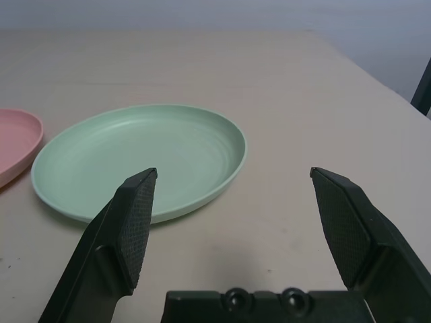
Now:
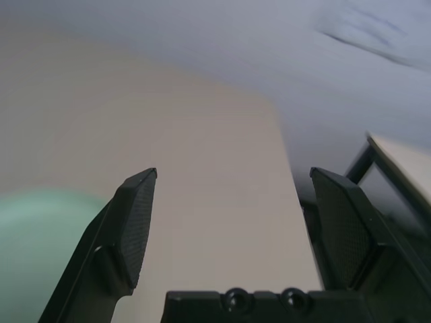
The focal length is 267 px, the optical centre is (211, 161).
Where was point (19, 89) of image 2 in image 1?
[67, 68]
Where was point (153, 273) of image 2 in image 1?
[255, 152]
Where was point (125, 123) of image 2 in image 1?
[170, 68]
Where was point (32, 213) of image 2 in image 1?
[119, 134]
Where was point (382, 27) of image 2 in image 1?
out of view
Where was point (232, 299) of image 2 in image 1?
on the gripper
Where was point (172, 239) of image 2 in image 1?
[261, 128]
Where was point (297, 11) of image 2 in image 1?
out of view
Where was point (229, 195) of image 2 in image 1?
[299, 91]
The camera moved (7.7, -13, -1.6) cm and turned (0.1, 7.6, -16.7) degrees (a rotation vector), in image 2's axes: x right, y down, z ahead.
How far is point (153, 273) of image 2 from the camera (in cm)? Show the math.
In image 1: (255, 152)
Lens distortion: small
Corrected for the turn = (255, 152) rotated by (-0.1, -7.6, 16.7) degrees = (220, 160)
Disparity in y = 160 − 273 = -113 px
Pixels from centre = 160 − 161 = -1 px
Depth = (focal length × move down − pixels from centre × move ahead) ÷ disparity = (267 × (-13) − (-1) × (-1.6)) ÷ (-113) = (-3471 − 1.6) ÷ (-113) = -3472.6 ÷ (-113) = 30.7 cm
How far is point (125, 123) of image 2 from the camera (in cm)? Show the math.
In image 1: (170, 68)
Lens distortion: small
Corrected for the turn = (170, 68) rotated by (-0.1, -7.6, 16.7) degrees = (163, 53)
Disparity in y = 53 − 123 = -70 px
Pixels from centre = 53 − 161 = -108 px
Depth = (focal length × move down − pixels from centre × move ahead) ÷ disparity = (267 × (-13) − (-108) × (-1.6)) ÷ (-70) = (-3471 − 172.8) ÷ (-70) = -3643.8 ÷ (-70) = 52.1 cm
